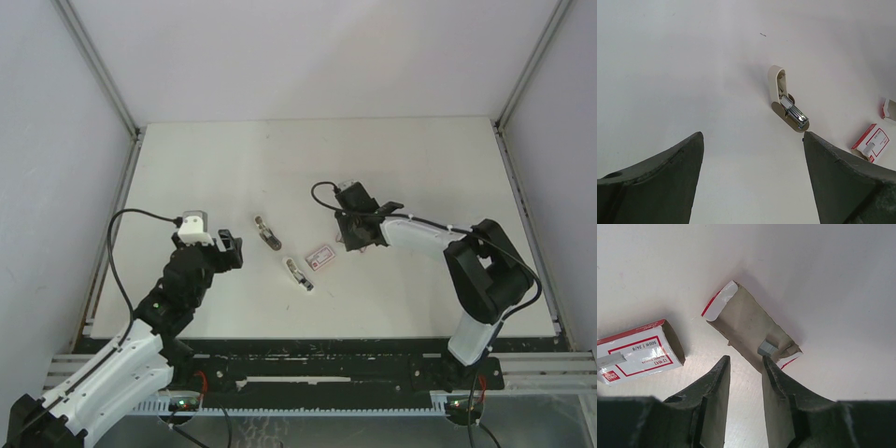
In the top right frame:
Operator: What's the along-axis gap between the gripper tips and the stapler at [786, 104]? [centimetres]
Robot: 11.8 centimetres
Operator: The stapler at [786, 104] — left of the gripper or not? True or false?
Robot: false
